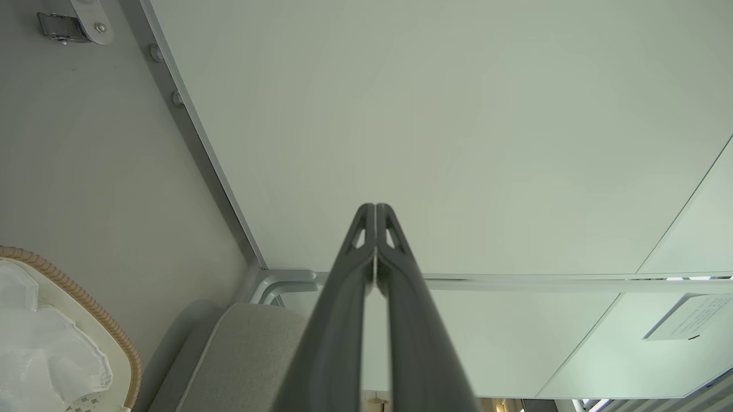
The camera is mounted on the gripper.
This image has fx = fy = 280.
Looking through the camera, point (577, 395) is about 44.6 inches away.
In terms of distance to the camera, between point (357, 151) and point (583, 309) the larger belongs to point (583, 309).
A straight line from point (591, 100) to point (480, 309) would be 26.2 inches long.
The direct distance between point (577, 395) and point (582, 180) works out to 44.6 inches.
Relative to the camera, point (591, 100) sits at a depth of 18.9 inches.
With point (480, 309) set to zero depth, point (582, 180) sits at -12.1 inches.
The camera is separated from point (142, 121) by 21.1 inches.
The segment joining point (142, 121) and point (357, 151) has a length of 17.0 inches.
